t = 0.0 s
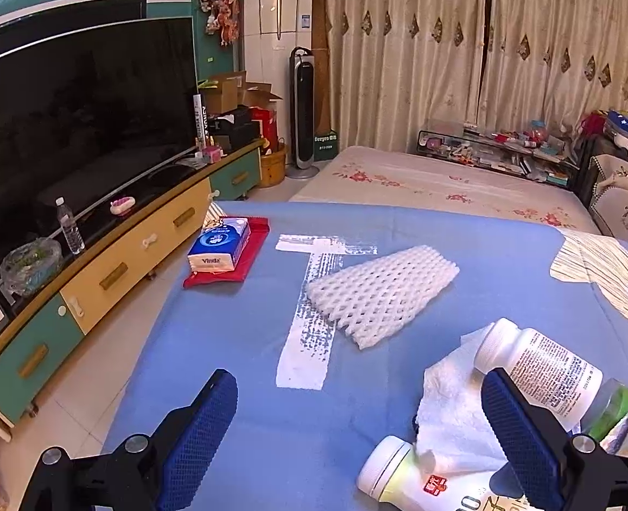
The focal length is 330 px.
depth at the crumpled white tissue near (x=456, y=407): 7.2 inches
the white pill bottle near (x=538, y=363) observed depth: 6.1 inches
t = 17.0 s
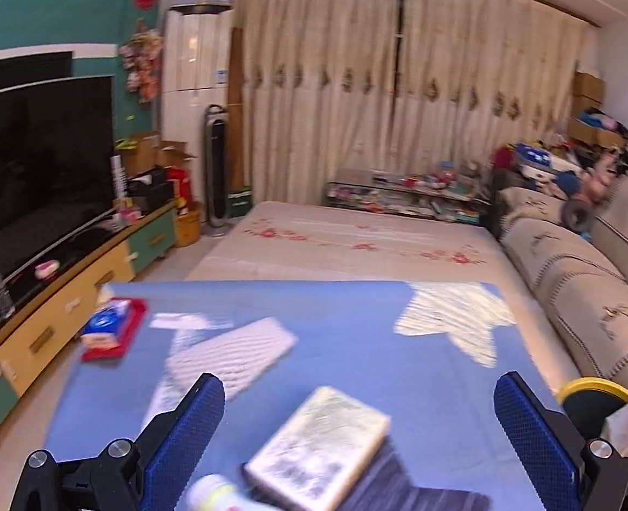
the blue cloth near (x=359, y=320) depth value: 17.4 inches
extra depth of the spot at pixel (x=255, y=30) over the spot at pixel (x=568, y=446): 91.2 inches
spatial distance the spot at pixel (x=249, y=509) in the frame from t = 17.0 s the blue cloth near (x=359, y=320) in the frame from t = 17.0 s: 11.7 inches
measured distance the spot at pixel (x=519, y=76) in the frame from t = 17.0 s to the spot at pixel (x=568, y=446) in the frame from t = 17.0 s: 120.1 inches
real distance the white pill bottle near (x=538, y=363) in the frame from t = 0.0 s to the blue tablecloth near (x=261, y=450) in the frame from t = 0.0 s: 7.4 inches
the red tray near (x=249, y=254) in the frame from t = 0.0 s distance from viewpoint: 14.9 inches
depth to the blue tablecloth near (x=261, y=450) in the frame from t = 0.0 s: 7.8 inches
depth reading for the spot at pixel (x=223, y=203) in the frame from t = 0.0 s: 17.8 inches
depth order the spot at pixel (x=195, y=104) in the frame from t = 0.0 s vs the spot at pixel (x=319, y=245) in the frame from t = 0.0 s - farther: The spot at pixel (x=195, y=104) in the frame from t = 0.0 s
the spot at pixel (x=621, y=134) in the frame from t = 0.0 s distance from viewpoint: 54.2 inches
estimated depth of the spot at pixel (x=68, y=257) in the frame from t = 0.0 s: 41.4 inches
